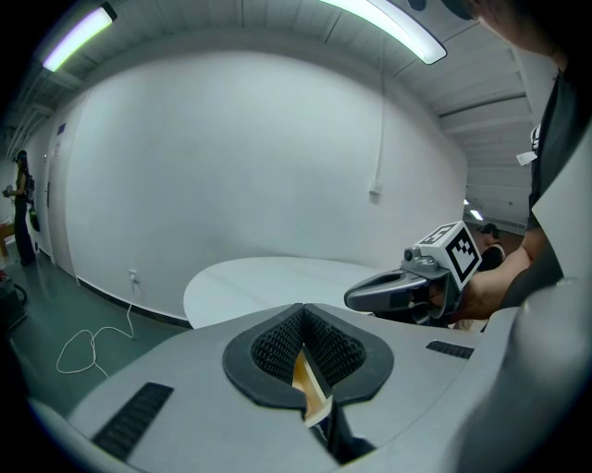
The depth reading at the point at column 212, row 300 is thirty-eight centimetres.
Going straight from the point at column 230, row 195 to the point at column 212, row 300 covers sixty centimetres.
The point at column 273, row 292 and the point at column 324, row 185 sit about seventy centimetres from each other.
